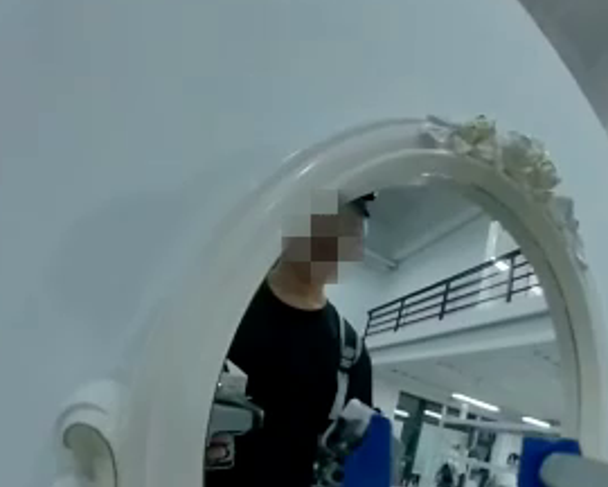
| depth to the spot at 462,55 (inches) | 19 |
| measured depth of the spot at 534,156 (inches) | 14 |
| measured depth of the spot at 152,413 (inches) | 7 |
